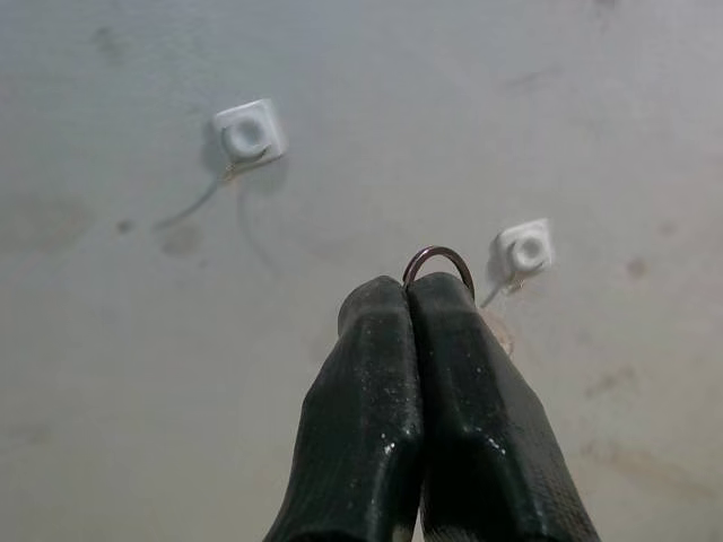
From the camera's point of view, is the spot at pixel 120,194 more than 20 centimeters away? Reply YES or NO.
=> YES
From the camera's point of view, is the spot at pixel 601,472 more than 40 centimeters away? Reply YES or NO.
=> YES
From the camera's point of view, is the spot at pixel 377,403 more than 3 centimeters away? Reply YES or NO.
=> YES
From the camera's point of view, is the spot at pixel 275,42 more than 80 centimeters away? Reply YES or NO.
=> NO
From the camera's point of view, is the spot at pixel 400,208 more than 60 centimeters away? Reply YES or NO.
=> NO
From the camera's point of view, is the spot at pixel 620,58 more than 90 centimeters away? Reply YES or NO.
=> NO
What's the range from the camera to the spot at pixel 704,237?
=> 45.8 centimeters
